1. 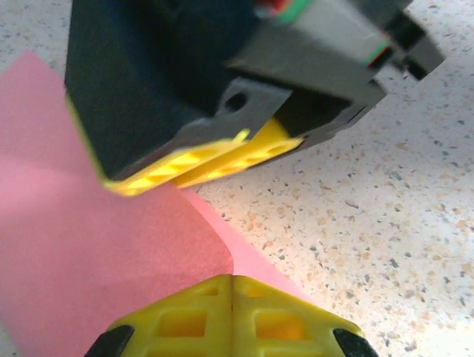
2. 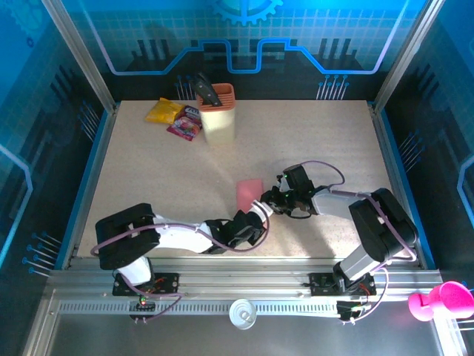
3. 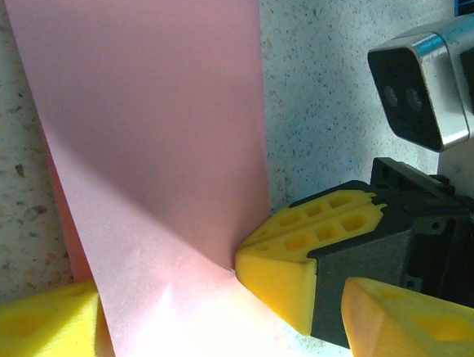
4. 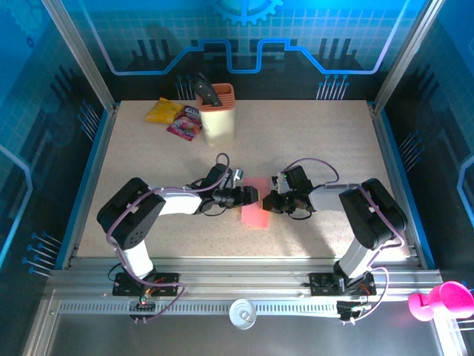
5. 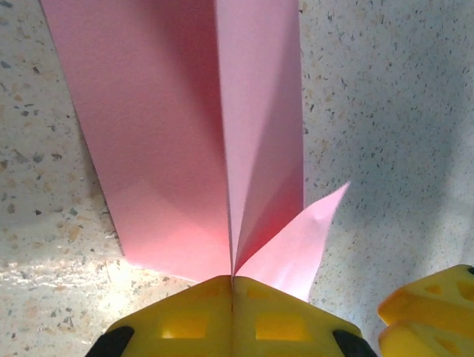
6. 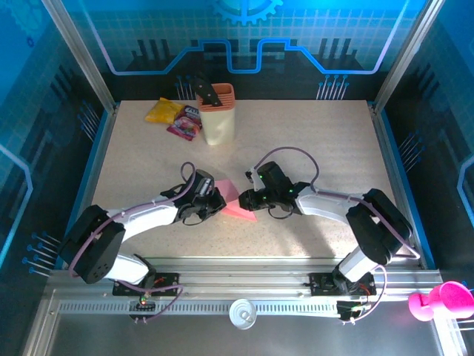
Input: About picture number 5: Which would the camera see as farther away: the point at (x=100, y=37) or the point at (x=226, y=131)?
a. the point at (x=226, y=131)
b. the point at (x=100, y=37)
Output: a.
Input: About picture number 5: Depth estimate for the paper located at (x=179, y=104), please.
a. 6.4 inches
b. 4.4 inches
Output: b.
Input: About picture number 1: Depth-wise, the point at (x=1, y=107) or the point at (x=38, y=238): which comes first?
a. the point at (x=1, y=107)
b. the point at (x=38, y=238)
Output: b.
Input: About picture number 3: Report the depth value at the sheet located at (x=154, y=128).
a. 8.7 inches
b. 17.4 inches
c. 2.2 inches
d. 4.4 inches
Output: d.
